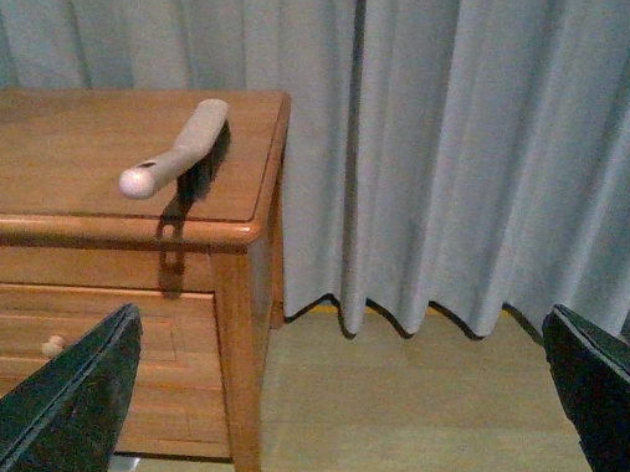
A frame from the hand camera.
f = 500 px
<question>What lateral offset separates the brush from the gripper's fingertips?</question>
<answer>10.5 cm left</answer>
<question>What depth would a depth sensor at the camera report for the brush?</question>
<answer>45.6 cm</answer>
